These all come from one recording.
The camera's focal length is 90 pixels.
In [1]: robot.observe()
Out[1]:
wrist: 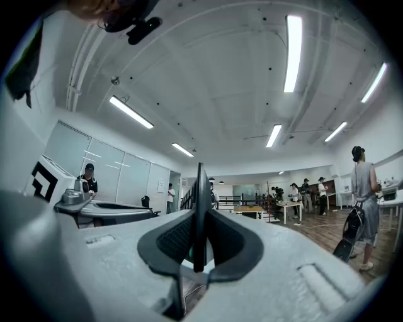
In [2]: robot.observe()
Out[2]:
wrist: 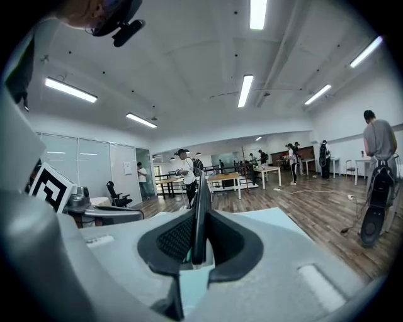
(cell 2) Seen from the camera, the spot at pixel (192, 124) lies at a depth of 4.07 metres.
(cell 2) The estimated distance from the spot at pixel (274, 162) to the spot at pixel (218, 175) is 4.33 metres.
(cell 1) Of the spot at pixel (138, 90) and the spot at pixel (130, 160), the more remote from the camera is the spot at pixel (130, 160).
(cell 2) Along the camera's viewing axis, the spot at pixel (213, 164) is 5.76 metres out.
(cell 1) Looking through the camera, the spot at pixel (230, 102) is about 2.37 metres away.
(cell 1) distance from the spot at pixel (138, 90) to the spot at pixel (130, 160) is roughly 2.12 metres
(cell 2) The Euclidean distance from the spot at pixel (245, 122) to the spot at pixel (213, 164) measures 3.02 metres.
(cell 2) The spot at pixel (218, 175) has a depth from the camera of 3.42 metres.
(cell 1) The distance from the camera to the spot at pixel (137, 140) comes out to 2.97 metres.
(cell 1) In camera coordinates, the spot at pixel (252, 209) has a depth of 2.85 metres.
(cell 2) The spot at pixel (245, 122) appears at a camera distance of 3.63 metres.
